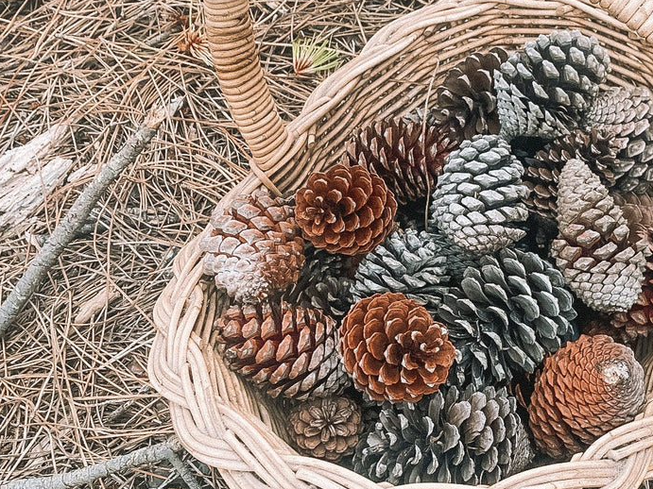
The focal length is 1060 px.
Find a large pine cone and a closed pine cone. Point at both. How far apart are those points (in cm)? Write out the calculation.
Large pine cone: pixel (448, 440), depth ~ 58.9 cm
Closed pine cone: pixel (283, 348), depth ~ 60.2 cm
Offset across the image ~ 10.7 cm
Depth offset = 60.2 - 58.9 = 1.3 cm
Straight-line distance = sqrt(offset across the image**2 + depth offset**2) = sqrt(10.7**2 + 1.3**2) = 10.8 cm
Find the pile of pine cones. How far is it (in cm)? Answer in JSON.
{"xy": [466, 274], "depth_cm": 62.4}
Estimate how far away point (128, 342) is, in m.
0.724
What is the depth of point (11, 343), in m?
0.731
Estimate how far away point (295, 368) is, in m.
0.607
